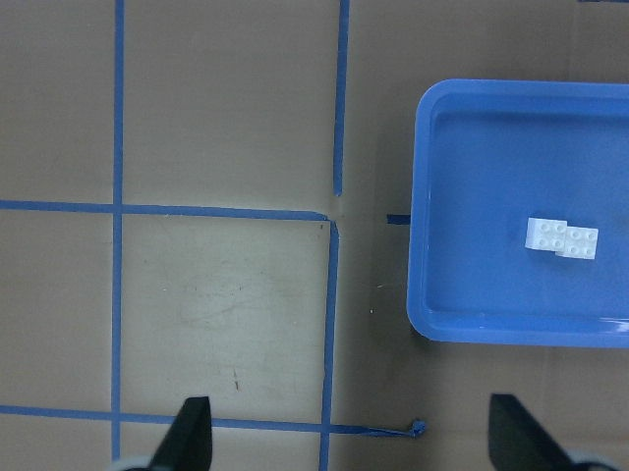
Query: Between the spot at pixel column 45, row 23 and the spot at pixel column 275, row 442, what's the distance, in metres? Format: JSON
Result: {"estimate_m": 0.531}
Query: How far is the spot at pixel column 58, row 443 from the spot at pixel column 600, row 296, in metres? Format: JSON
Result: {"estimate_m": 0.636}
Query: What's the distance from my viewpoint to the spot at pixel column 115, row 108, in metres? Format: JSON
Result: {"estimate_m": 0.497}
Query: What is the depth value of the spot at pixel column 600, row 296, in metres? Format: JSON
Result: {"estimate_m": 0.490}
Query: How far off is the spot at pixel column 352, row 305 from whoever took this picture, in metres? Format: JSON
Result: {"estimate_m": 0.503}
